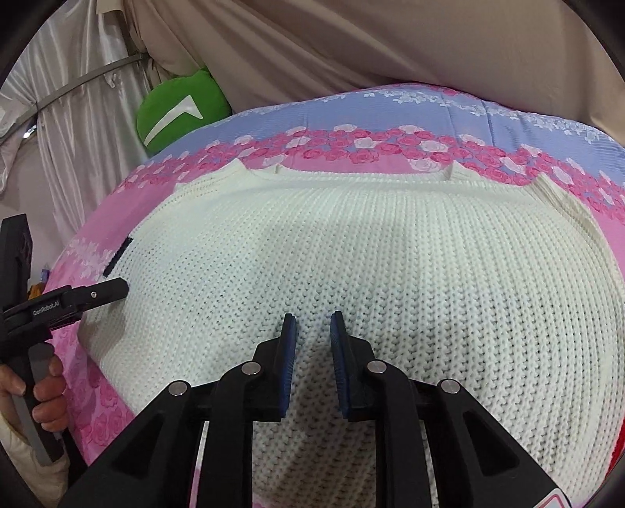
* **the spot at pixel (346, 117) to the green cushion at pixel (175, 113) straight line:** 606 mm
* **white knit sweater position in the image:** (370, 250)
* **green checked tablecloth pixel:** can't see any green checked tablecloth
